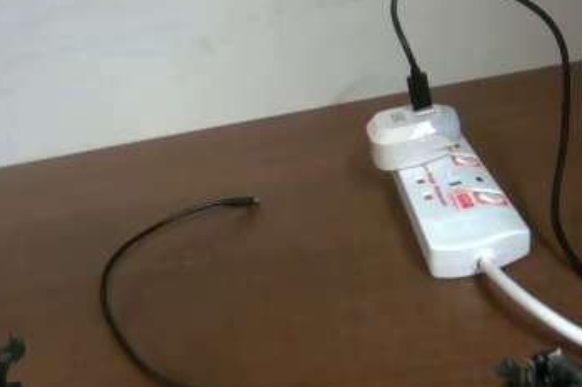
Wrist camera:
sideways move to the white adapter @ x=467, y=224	5.0 inches right
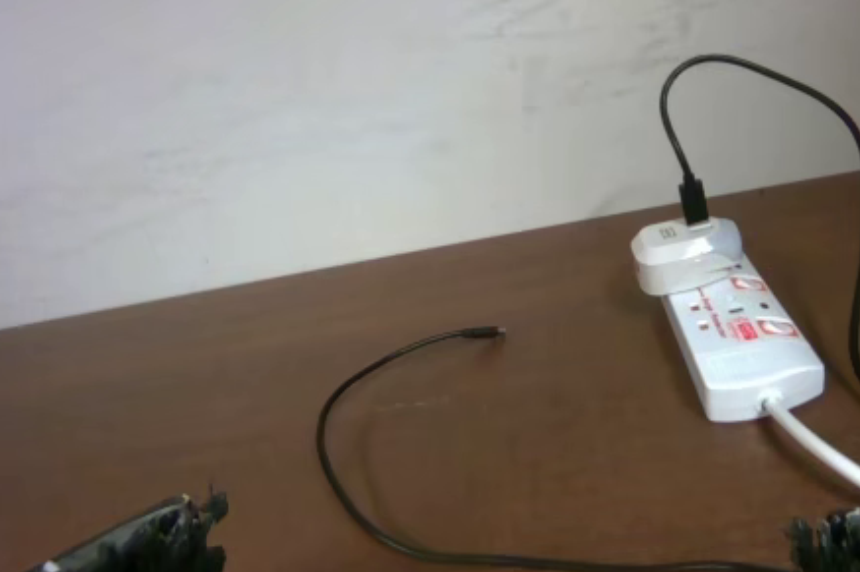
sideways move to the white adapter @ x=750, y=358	5.0 inches right
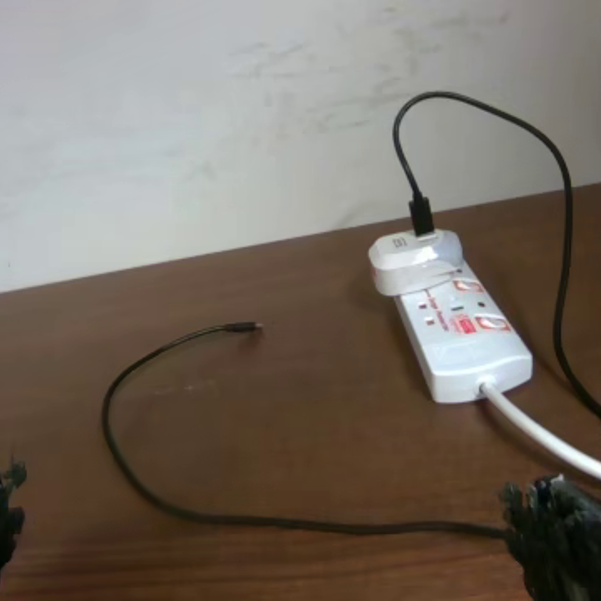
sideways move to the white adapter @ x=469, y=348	5.0 inches right
